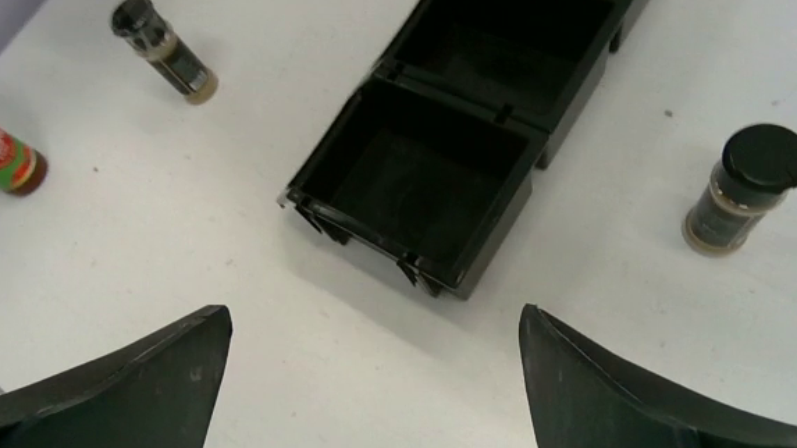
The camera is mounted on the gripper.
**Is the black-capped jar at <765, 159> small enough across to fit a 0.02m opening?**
no

